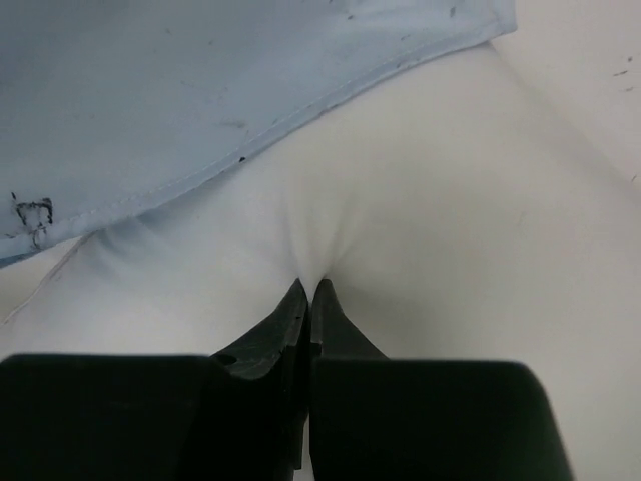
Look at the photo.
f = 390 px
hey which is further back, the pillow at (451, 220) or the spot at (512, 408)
The pillow at (451, 220).

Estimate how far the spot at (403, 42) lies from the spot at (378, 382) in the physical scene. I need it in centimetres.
21.3cm.

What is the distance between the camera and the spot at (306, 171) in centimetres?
20.3cm.

